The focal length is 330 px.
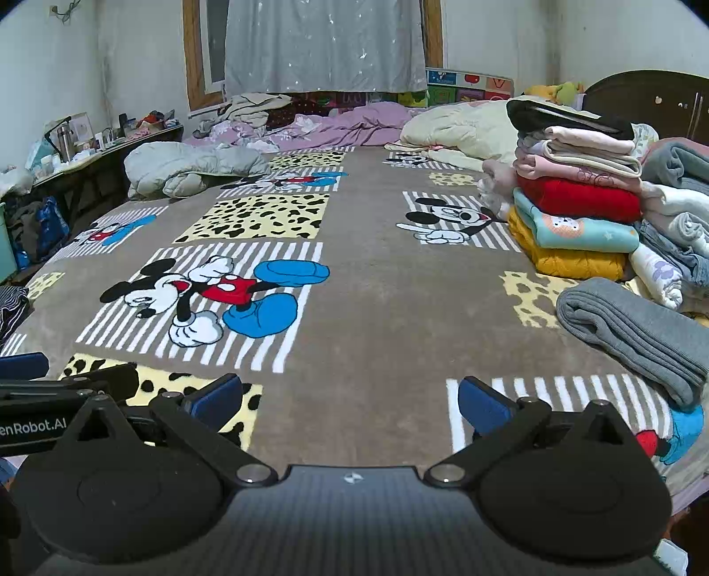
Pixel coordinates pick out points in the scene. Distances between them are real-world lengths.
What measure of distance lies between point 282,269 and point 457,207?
1.309ft

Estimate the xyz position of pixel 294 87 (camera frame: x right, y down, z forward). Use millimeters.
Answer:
(-305, -1160, 1511)

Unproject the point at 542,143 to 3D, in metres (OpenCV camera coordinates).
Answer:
(0.269, -0.219, 0.367)

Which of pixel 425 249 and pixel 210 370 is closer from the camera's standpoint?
pixel 210 370

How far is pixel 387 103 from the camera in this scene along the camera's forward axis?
1.47 metres

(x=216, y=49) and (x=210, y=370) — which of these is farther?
(x=216, y=49)

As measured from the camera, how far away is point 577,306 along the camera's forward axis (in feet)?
1.05

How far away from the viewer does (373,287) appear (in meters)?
0.42

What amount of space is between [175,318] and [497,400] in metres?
0.40

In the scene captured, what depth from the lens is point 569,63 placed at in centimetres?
115.5

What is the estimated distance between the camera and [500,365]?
30.2 cm

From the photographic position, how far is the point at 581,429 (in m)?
0.06

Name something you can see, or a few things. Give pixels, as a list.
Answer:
- grey garment (634, 332)

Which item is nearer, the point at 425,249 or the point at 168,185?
the point at 425,249

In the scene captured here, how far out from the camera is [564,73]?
1242mm

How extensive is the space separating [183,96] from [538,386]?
88.20 inches

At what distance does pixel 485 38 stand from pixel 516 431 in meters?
2.07

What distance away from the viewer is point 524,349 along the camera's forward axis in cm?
31.5
